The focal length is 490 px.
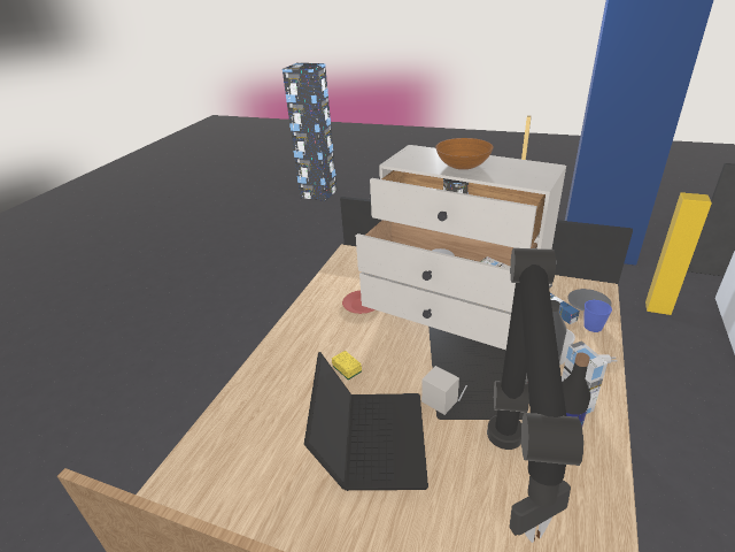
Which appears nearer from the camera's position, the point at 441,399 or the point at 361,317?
the point at 441,399

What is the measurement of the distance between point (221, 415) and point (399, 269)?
0.67m

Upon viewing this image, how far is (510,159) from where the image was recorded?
1.48 m

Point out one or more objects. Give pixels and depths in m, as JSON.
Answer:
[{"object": "bowl", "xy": [464, 150], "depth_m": 1.498}, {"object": "plate", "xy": [585, 294], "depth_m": 1.804}, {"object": "cup", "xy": [596, 315], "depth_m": 1.594}, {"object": "box", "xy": [440, 390], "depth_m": 1.343}]

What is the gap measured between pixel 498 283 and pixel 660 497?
1283mm

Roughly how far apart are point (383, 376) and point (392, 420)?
0.18 m

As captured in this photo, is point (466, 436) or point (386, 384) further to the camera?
point (386, 384)

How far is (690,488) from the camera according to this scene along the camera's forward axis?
6.217 feet

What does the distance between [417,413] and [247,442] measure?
476mm

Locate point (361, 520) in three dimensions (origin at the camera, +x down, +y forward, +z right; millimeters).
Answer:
(568, 1140, -15)

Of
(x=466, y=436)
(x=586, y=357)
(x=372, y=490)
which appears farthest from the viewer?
(x=466, y=436)

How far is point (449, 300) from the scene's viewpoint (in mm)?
1393

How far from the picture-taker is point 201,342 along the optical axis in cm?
278.5

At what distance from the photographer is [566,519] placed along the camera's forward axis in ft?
3.66

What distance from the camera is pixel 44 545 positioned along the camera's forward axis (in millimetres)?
1841

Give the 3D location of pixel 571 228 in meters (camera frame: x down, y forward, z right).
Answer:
(-0.182, 1.870, 0.779)

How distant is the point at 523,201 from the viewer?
144.9cm

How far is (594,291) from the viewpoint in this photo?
1803 millimetres
